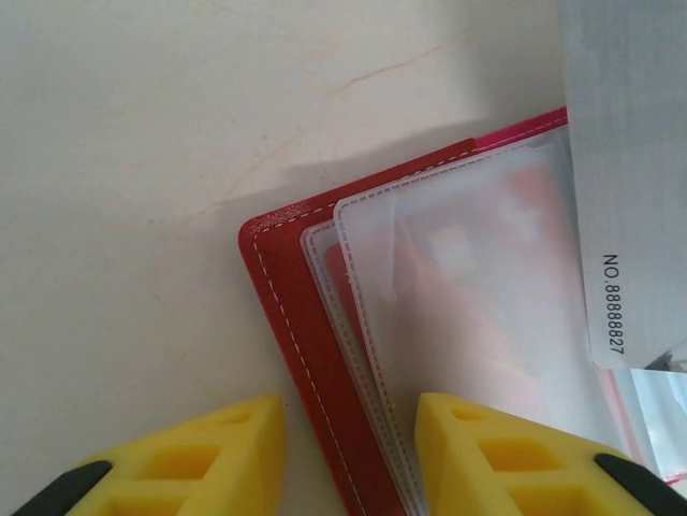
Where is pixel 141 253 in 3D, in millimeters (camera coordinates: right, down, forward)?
(-44, -1, 91)

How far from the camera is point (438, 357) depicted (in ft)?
0.313

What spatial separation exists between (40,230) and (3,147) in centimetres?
1.8

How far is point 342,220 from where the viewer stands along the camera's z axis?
0.094m

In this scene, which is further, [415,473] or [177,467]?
[415,473]

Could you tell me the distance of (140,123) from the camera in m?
0.091

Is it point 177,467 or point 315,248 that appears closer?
point 177,467

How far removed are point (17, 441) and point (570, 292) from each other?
125 mm

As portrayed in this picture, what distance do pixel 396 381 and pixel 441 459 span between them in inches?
0.91

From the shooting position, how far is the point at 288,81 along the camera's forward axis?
0.097 m

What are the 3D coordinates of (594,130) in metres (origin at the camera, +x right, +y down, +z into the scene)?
(0.049, -0.025, 0.082)

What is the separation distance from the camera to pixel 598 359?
0.102 meters

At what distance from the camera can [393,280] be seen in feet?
0.311

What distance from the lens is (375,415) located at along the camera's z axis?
0.095 metres

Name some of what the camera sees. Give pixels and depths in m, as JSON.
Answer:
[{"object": "card holder", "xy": [305, 321], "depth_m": 0.093}, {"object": "grey credit card", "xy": [634, 161], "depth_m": 0.080}]

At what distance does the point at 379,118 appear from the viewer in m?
0.101
